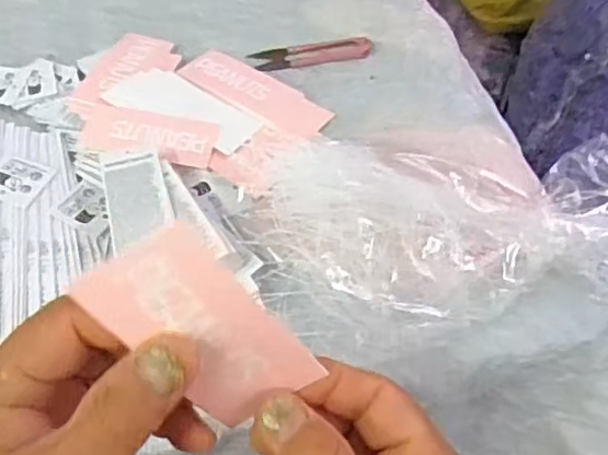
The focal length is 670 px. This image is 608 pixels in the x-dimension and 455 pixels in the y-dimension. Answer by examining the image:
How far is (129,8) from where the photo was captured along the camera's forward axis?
582 mm

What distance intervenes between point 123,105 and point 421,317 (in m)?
0.271

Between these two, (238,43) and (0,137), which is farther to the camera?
(238,43)

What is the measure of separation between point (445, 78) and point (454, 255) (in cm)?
19.3

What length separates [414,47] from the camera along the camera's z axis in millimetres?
569

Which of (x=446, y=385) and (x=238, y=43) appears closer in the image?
(x=446, y=385)

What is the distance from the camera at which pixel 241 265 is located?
0.414m

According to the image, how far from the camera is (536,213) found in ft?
1.397

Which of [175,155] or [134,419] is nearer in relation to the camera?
[134,419]

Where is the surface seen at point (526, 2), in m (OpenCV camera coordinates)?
(0.368, -0.373, 1.121)

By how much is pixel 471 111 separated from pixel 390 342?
22.3cm

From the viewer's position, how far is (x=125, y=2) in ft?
1.921

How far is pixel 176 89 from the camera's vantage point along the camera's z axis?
1.689ft

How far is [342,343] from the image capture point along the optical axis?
39.3 cm

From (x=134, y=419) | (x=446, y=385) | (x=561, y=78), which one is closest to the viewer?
(x=134, y=419)

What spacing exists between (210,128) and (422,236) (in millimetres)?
182

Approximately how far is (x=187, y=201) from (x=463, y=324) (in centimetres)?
18.7

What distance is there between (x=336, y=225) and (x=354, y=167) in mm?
40

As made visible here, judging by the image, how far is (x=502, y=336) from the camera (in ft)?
1.373

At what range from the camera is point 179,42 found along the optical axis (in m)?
0.560

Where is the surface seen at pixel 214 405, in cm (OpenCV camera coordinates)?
(-3.2, 6.4, 23.9)

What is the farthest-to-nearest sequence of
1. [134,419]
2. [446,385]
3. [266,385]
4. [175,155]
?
[175,155]
[446,385]
[266,385]
[134,419]

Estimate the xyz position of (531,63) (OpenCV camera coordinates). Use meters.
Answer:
(0.329, -0.237, 0.978)
